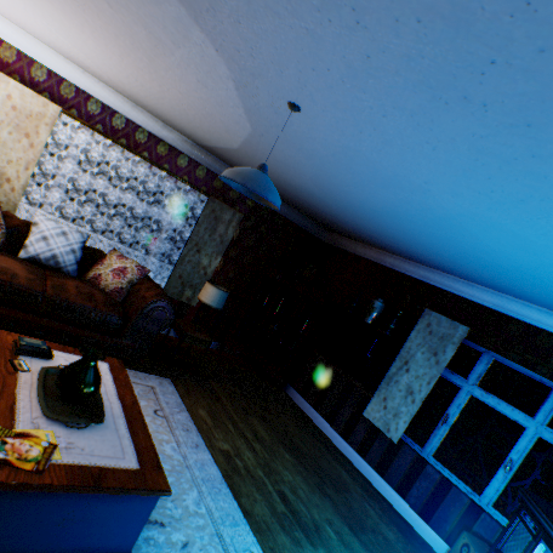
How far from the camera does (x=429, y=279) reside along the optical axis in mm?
6119

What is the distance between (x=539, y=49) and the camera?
1.32m

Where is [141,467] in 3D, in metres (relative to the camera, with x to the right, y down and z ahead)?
(-0.84, 1.19, 2.28)

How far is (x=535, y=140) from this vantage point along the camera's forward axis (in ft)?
5.82

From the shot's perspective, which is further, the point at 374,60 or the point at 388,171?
the point at 388,171

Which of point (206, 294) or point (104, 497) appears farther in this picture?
point (206, 294)

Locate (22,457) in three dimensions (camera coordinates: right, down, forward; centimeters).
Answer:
(-131, 94, 187)

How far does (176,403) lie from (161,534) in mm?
2086

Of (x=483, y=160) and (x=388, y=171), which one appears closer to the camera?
(x=483, y=160)

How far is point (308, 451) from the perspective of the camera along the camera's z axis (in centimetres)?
545

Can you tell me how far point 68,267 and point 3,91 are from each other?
7.48 feet

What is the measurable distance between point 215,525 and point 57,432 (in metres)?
1.65

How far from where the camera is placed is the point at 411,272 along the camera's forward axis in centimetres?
641

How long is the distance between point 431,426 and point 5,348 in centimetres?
1376

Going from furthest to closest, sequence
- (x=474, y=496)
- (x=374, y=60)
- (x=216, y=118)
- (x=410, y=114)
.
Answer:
1. (x=474, y=496)
2. (x=216, y=118)
3. (x=410, y=114)
4. (x=374, y=60)

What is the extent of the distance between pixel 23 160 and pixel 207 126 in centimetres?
263

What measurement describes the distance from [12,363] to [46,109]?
156 inches

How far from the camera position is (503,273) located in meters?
4.18

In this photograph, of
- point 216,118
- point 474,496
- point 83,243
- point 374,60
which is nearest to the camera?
point 374,60

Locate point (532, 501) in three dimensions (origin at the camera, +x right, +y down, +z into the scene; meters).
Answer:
(2.32, 2.05, 3.48)

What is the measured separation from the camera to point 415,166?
2.71 m

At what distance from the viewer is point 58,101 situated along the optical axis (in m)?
5.29

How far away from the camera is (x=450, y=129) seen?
204 cm
